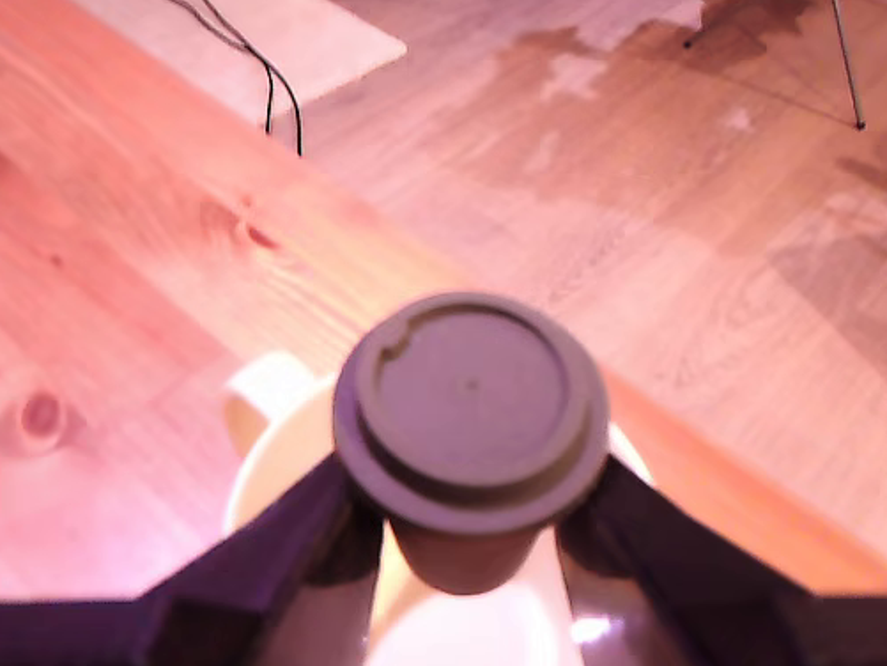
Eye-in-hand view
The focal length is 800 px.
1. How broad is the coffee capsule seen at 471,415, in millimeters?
35 millimeters
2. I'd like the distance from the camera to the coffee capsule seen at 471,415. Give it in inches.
The camera is 3.8 inches from the coffee capsule seen at 471,415.
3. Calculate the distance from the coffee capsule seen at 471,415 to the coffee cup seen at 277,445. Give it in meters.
roughly 0.072 meters
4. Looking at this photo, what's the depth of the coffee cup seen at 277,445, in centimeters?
Roughly 15.7 centimeters from the viewpoint.
